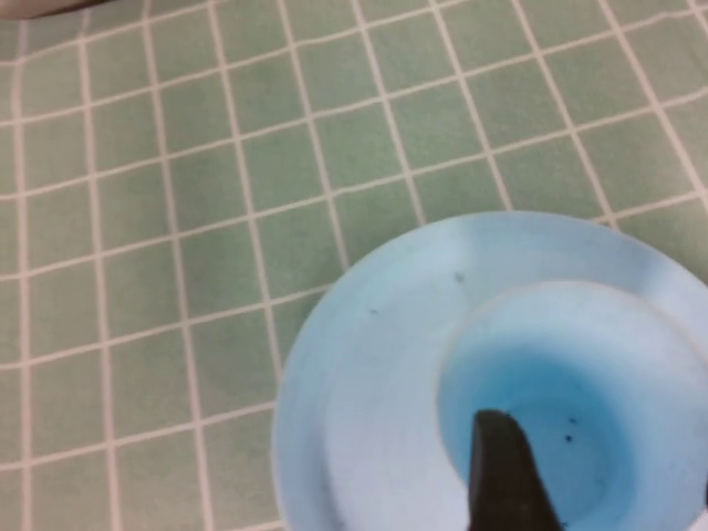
Could you estimate how far the plate located at column 365, row 388 is from the camera? Answer in centimetres.
Answer: 30.3 cm
What's the front-to-back distance from the spot at pixel column 427, row 458 to the spot at pixel column 485, row 22, relative to the camera? Answer in centimetres.
Answer: 9.7 cm
Distance between the spot at pixel column 451, row 497 and the plate located at column 365, row 388 please
Answer in centimetres.
Answer: 5.9 cm
Could you estimate how far the spot at pixel column 96, row 42 is from the camera? Answer in centimetres.
Answer: 43.1 cm
nearer the camera? the spot at pixel column 451, row 497 or the spot at pixel column 347, row 113
Answer: the spot at pixel column 451, row 497
From this vantage point, how far off is the spot at pixel column 49, row 71? Answer in centimetres.
Answer: 42.7 cm
Report the depth value at the spot at pixel column 398, row 437. Answer in centimetres.
Answer: 29.2 cm
